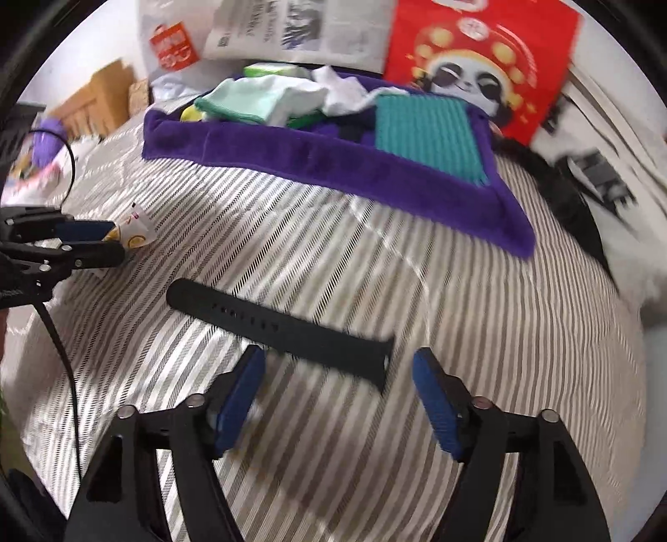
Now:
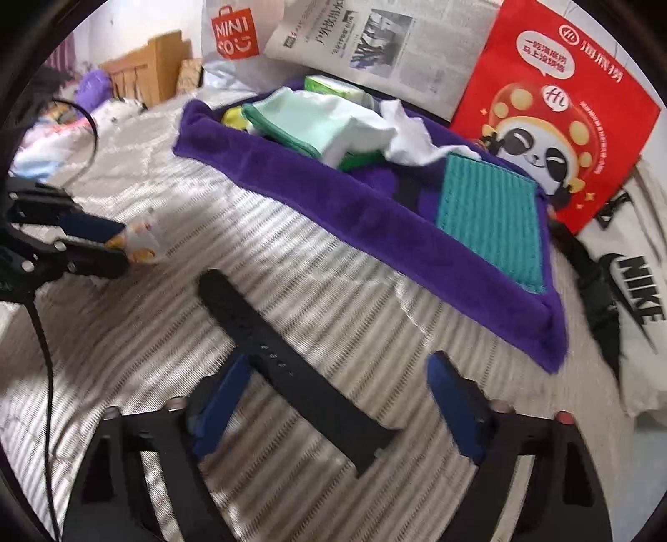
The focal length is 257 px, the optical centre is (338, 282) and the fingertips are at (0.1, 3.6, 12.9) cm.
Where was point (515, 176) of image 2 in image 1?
[443, 99]
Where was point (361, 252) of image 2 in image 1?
[314, 186]
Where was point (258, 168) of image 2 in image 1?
[218, 145]
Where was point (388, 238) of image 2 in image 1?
[333, 168]
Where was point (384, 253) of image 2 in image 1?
[333, 181]
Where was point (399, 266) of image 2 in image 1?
[348, 189]
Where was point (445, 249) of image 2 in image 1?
[384, 163]
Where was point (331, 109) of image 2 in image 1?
[269, 85]
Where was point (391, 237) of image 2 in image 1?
[335, 166]
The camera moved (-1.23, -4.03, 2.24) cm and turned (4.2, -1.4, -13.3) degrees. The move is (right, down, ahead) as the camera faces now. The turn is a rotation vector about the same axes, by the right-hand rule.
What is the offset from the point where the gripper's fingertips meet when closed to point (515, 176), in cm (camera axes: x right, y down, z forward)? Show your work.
In image 1: (443, 99)
Lens distortion: too large to triangulate
Depth: about 17.2 cm
Right of the camera: about 15.6 cm
Down from the camera: about -9.4 cm
Offset = (right, down, depth) - fingertips = (15.6, -9.4, 17.2) - (0.1, 3.6, 12.9) = (15.5, -13.0, 4.3) cm
If I closed now, would that point be between the fingertips? no
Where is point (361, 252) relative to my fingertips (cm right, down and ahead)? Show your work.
In image 1: (314, 186)
Lens distortion: too large to triangulate
Depth: about 16.6 cm
Right of the camera = (x - centre x) * depth / focal length = (361 - 338) * 16.6 / 257 = 1.5 cm
Down from the camera = (y - centre y) * depth / focal length = (252 - 282) * 16.6 / 257 = -1.9 cm
Offset = (right, down, depth) - fingertips = (1.5, -1.9, 16.6) - (0.1, 3.6, 12.9) = (1.4, -5.5, 3.7) cm
If I closed now, would that point be between the fingertips? no
